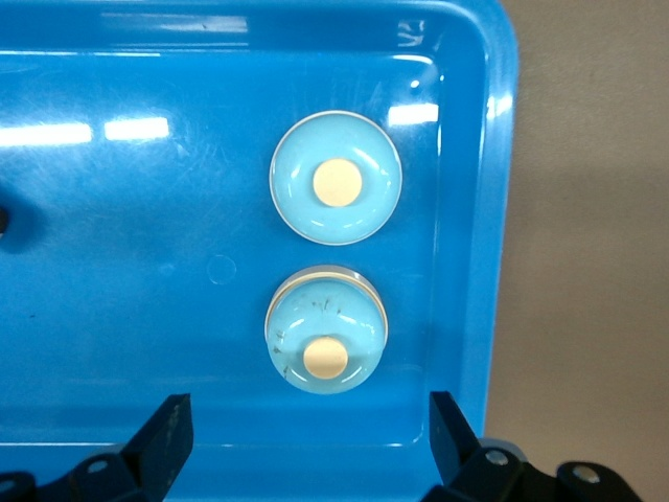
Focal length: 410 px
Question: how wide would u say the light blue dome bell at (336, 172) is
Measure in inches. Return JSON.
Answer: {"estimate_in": 2.3}

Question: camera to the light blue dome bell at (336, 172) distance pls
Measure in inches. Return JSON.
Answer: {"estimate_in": 6.4}

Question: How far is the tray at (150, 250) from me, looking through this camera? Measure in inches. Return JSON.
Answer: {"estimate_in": 8.4}

